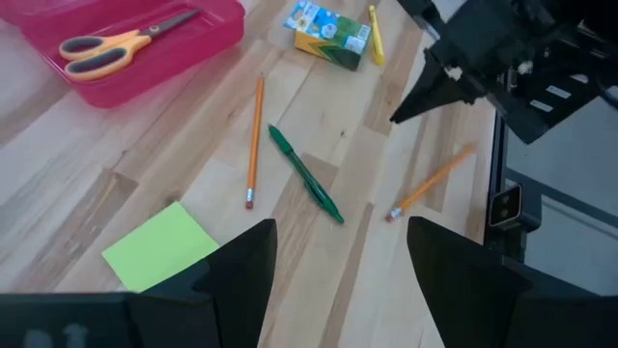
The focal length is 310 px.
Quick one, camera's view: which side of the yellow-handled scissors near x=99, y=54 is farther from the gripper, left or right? Left.
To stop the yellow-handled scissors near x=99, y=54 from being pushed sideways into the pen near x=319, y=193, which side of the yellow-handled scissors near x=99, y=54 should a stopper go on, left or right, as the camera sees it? Right.
